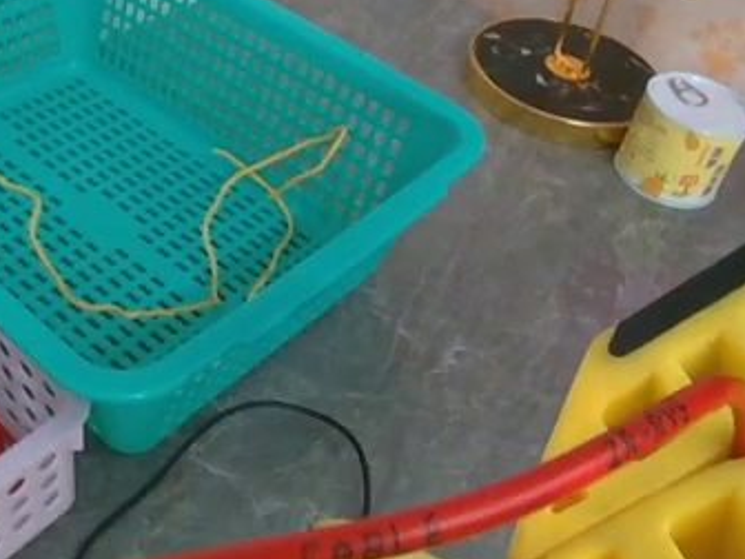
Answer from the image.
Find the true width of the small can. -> 69mm.
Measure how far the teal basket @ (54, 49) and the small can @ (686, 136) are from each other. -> 435mm.
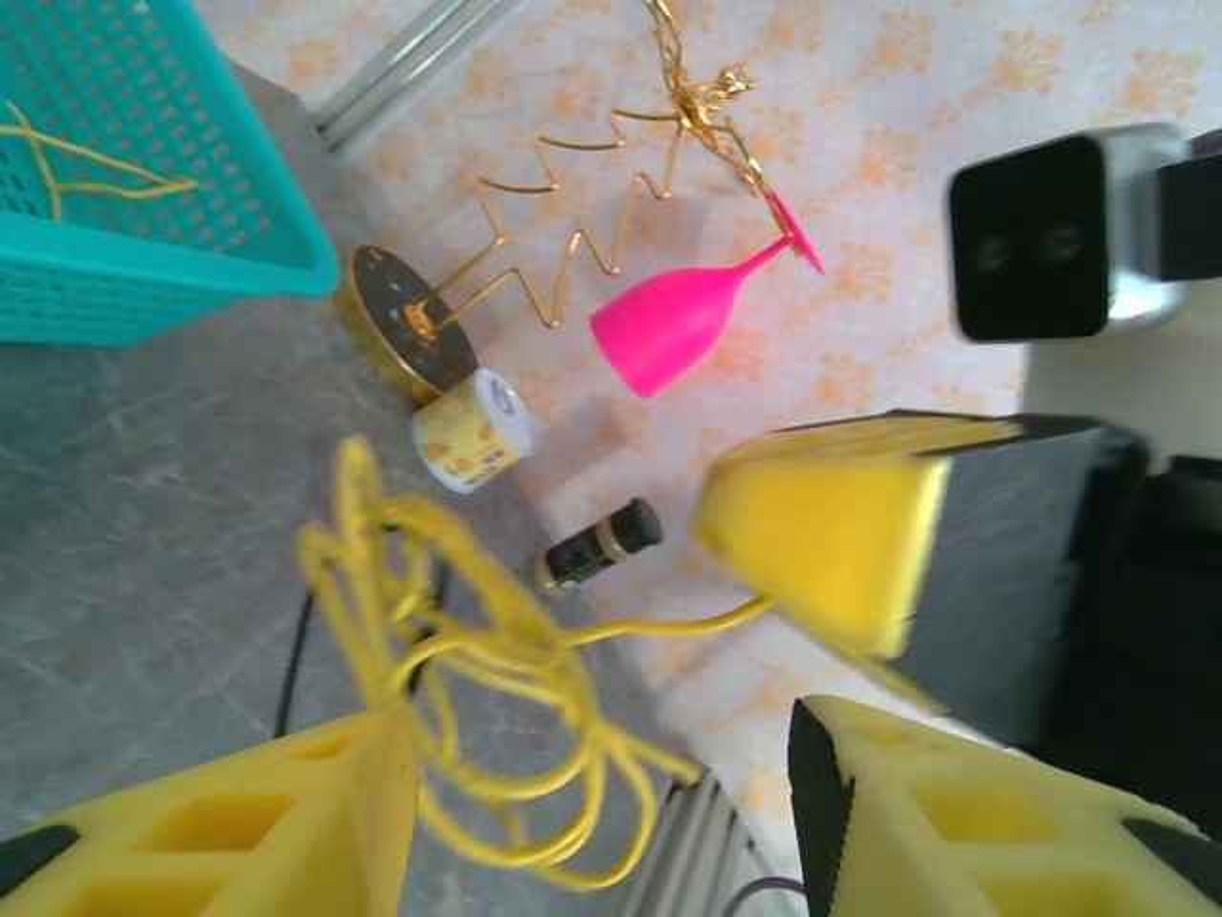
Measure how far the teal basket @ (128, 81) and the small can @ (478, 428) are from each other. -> 278mm.
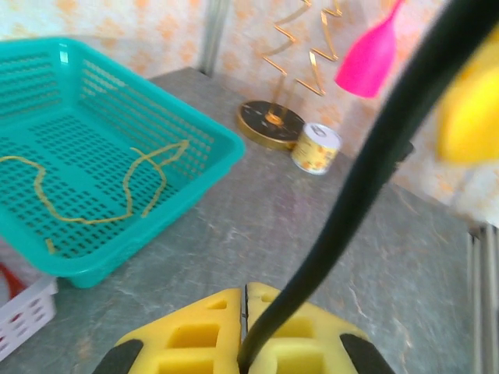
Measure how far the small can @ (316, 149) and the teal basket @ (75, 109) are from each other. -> 410mm.
